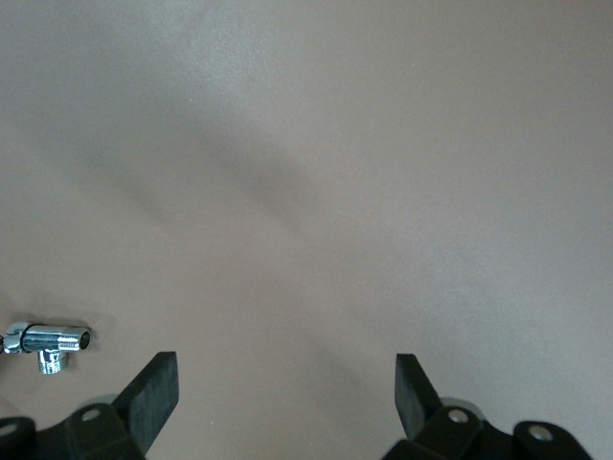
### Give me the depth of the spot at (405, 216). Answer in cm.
Depth: 28.1 cm.

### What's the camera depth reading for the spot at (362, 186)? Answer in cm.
About 27.8 cm.

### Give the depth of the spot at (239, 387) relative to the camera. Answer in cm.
Estimated at 31.3 cm.

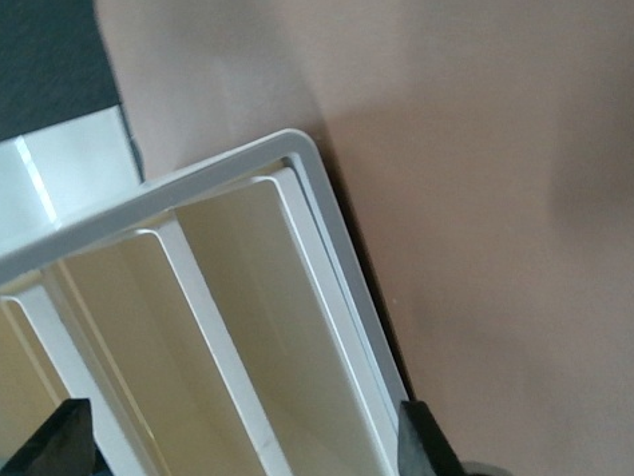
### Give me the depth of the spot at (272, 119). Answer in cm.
Depth: 32.1 cm.

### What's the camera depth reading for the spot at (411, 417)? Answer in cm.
About 14.0 cm.

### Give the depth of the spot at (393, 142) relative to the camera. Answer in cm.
Estimated at 23.1 cm.

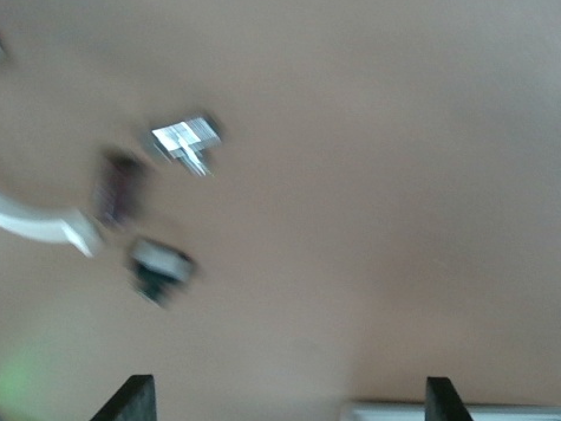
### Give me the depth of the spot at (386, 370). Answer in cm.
Depth: 51.5 cm.

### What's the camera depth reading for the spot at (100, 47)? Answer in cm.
About 35.9 cm.

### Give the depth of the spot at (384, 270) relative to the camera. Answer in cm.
Estimated at 44.3 cm.

